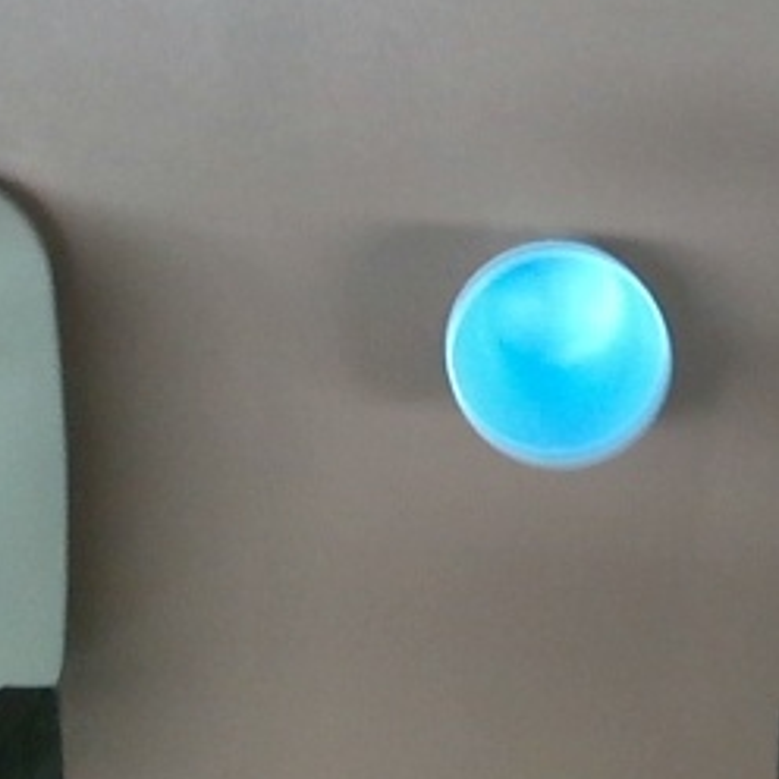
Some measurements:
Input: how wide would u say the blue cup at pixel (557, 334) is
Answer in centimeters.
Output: 8.4 cm
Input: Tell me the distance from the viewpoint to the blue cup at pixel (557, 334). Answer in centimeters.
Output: 49.6 cm
